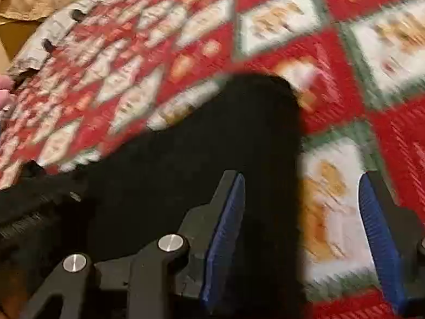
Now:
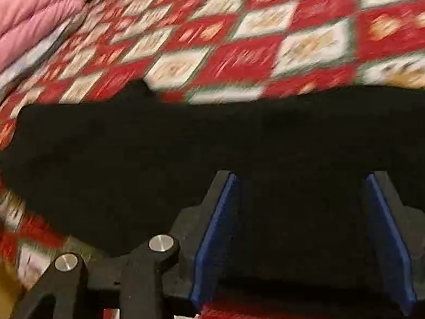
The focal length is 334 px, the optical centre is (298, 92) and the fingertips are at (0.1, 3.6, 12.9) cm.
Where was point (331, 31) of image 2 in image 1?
[149, 81]
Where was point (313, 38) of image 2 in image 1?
[138, 91]
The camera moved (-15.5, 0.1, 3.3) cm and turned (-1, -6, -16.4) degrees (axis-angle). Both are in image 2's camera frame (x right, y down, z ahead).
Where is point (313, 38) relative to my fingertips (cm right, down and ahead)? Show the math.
Same point in image 1: (138, 91)
Lens distortion: too large to triangulate
Depth: about 34.2 cm
Right of the camera = (x - centre x) * depth / focal length = (313 - 298) * 34.2 / 334 = 1.5 cm
Down from the camera = (y - centre y) * depth / focal length = (38 - 92) * 34.2 / 334 = -5.5 cm
From the fingertips = (right, down, depth) - fingertips = (1.5, -5.5, 34.2) - (0.1, 3.6, 12.9) = (1.4, -9.1, 21.3) cm
Between the fingers? no
